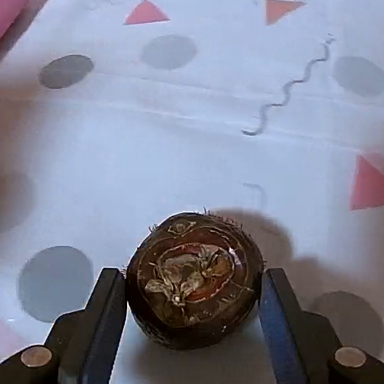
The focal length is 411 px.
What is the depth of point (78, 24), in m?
0.24
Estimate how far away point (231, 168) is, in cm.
16.7
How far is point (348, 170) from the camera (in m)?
0.16
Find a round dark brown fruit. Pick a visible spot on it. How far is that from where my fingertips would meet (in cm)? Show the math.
Where the fingertips would meet: at (195, 282), depth: about 12.9 cm
Round dark brown fruit: at (194, 280), depth: about 11.8 cm
Ahead = object depth - fingertip depth = 11.8 - 12.9 = -1.1 cm
Right of the fingertips: about 0.0 cm
Down from the fingertips: about -0.4 cm
Total distance = sqrt(ahead^2 + right^2 + down^2) = sqrt((-1.1)^2 + 0.0^2 + (-0.4)^2) = 1.2 cm
